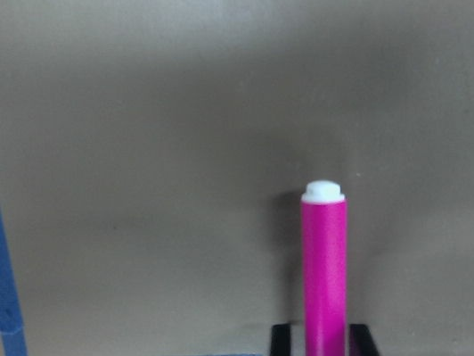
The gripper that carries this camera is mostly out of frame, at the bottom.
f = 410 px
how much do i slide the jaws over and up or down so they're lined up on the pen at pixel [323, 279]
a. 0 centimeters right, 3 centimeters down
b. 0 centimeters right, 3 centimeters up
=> b
